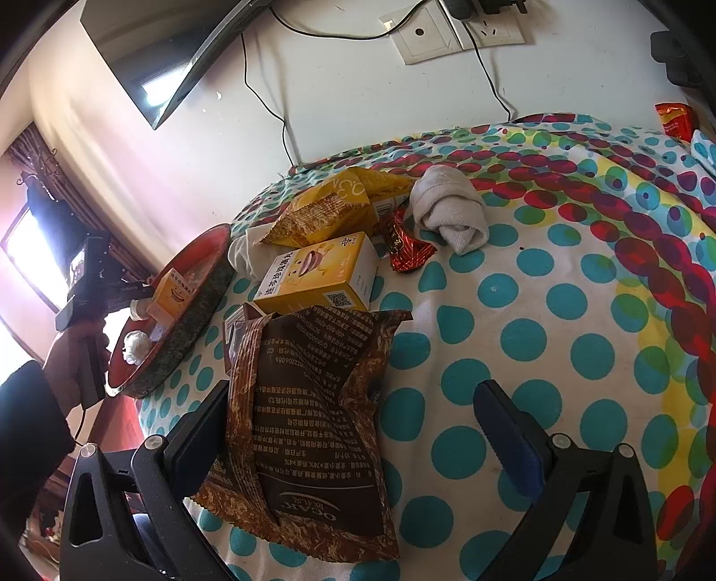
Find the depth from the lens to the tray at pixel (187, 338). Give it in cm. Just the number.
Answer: 25.7
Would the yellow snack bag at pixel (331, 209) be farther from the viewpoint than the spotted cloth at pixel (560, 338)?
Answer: Yes.
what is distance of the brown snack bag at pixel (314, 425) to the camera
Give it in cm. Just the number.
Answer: 9.1
